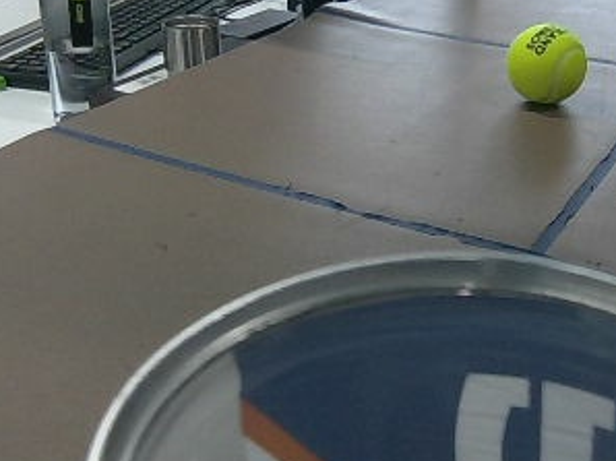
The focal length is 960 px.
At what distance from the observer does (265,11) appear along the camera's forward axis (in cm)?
140.0

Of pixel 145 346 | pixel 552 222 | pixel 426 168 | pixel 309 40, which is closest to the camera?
pixel 145 346

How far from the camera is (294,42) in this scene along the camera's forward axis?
0.97 meters

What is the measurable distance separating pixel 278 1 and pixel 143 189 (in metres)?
0.88

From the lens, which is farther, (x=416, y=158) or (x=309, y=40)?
(x=309, y=40)

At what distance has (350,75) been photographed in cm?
87.4

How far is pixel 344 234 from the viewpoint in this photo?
600 mm

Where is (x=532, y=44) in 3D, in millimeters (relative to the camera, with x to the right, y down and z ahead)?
(184, -152, 770)

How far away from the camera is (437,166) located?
691 millimetres

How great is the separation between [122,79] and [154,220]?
45.4cm

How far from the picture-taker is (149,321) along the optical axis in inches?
20.35

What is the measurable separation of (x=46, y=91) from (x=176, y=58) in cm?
24.5

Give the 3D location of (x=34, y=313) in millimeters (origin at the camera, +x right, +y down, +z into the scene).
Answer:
(-145, 43, 528)

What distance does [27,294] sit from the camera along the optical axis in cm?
54.5

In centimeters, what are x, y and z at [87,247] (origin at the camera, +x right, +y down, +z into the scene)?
(-13.2, 0.9, 59.2)

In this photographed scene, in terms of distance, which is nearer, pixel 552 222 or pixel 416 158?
pixel 552 222

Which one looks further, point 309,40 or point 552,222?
point 309,40

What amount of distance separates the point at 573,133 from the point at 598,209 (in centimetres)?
13.9

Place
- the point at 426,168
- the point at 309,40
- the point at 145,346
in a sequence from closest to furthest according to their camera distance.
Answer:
the point at 145,346
the point at 426,168
the point at 309,40

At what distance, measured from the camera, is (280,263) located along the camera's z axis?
57.0 centimetres

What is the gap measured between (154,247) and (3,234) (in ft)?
0.31

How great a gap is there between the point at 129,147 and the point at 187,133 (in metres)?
0.05

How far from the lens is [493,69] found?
0.89m
